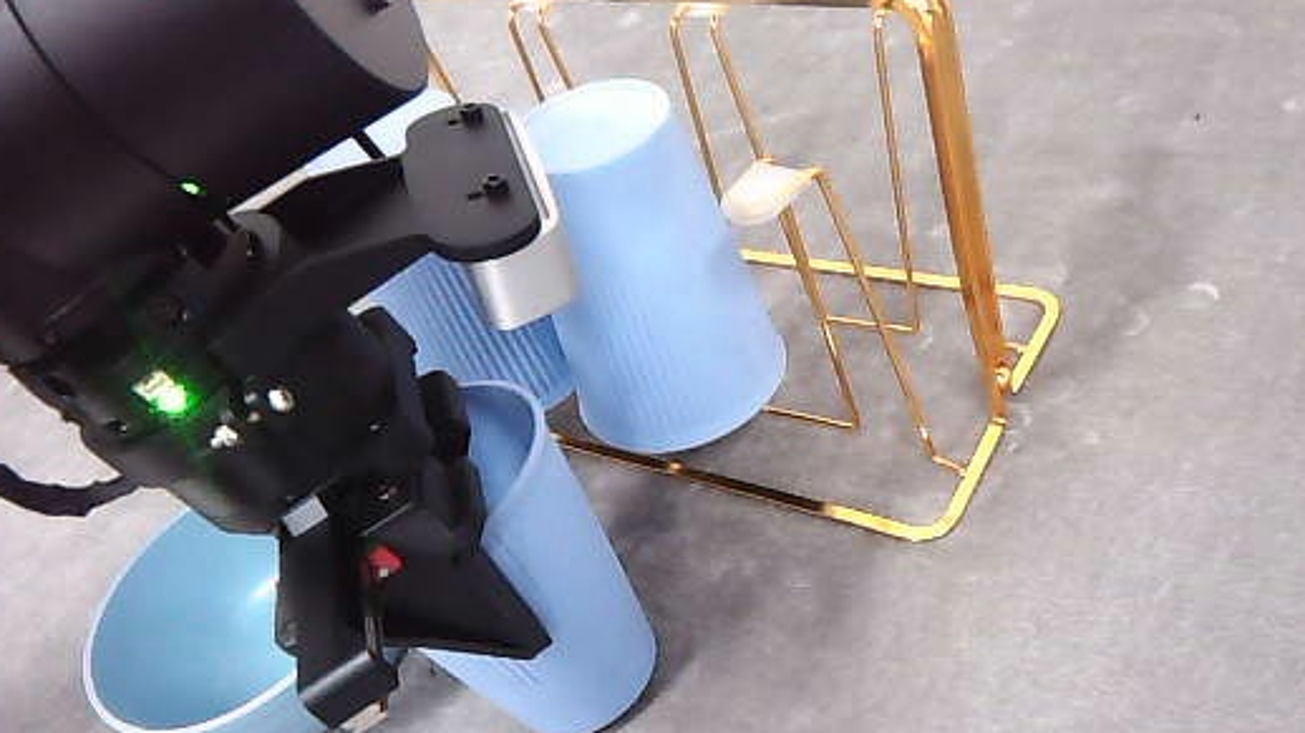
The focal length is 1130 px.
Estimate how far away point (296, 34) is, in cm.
19.8
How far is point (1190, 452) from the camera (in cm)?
39.7
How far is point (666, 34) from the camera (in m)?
0.681
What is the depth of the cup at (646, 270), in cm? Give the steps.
Actual size: about 12.5 cm
Endpoints: (584, 85), (703, 441)
Apparent size = sqrt((703 - 584)^2 + (441 - 85)^2) = 375 px
Depth = focal length * actual size / apparent size = 1130 * 12.5 / 375 = 37.7 cm
